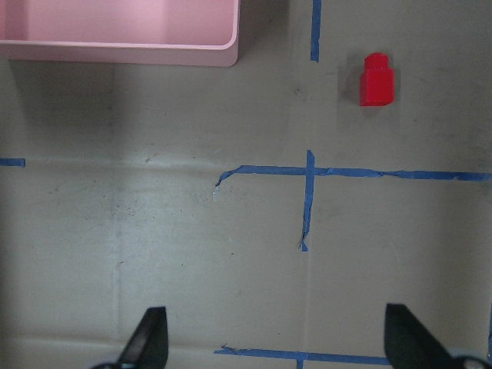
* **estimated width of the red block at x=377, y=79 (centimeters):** 4
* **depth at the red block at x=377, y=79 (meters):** 0.40
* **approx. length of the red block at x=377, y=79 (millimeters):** 61
